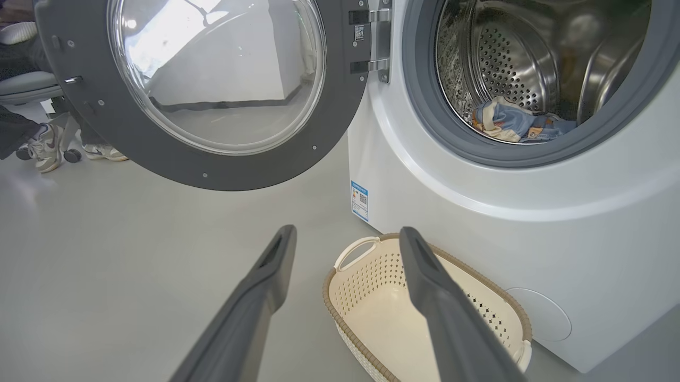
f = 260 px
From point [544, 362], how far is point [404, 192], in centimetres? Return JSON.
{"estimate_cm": 35.7}
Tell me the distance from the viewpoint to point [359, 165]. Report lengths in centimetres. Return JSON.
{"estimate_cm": 59.8}
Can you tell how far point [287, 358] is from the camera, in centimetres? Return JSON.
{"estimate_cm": 43.9}
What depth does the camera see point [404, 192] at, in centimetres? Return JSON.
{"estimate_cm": 52.0}
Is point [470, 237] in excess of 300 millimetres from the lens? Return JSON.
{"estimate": true}
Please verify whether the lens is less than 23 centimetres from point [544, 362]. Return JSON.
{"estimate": false}
